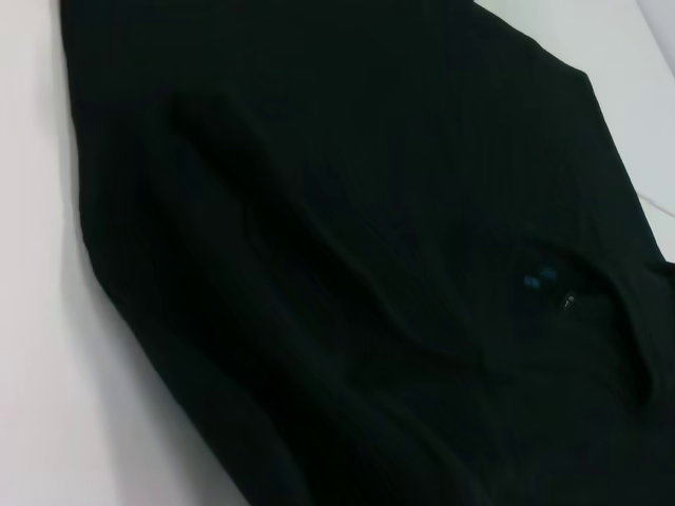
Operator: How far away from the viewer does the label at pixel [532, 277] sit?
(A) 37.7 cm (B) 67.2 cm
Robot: A
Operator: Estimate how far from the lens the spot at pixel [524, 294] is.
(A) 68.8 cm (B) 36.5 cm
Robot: B
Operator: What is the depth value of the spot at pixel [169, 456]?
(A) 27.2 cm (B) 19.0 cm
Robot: B
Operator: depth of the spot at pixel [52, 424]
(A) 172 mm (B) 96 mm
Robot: A
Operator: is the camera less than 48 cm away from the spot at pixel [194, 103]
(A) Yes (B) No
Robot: A
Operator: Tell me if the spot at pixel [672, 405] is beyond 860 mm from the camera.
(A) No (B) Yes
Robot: A
